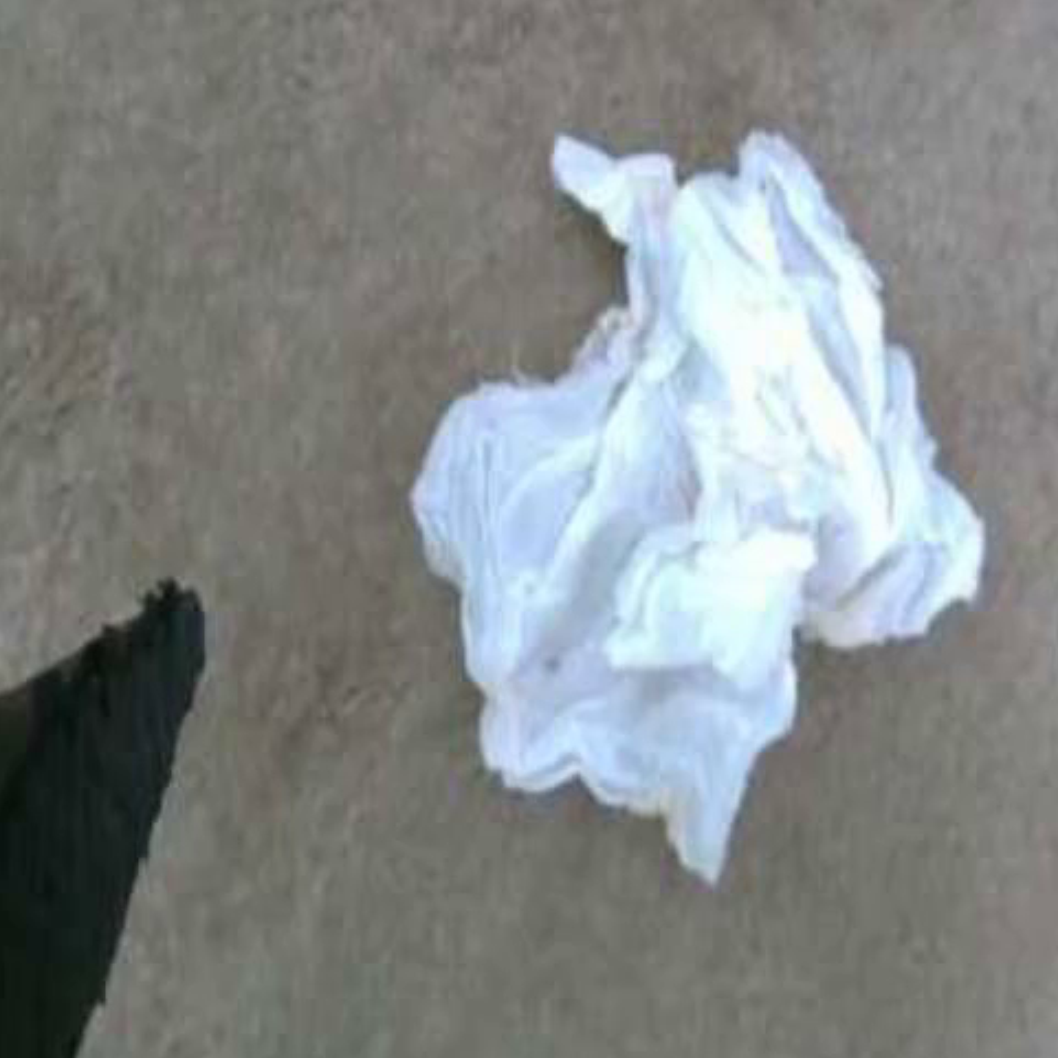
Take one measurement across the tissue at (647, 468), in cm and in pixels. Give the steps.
Real size ~ 9.9 cm
Edge pixels: (466, 393), (965, 602)
Size in pixels = sqrt((965 - 466)**2 + (602 - 393)**2) = 541 px
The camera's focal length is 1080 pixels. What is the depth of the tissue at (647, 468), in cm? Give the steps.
Depth = focal length * real size / size in pixels = 1080 * 9.9 / 541 = 19.8 cm
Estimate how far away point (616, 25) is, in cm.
21.7
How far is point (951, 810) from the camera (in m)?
0.212
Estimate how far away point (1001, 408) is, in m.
0.216
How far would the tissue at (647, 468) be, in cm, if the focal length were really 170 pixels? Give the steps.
Depth = focal length * real size / size in pixels = 170 * 9.9 / 541 = 3.1 cm
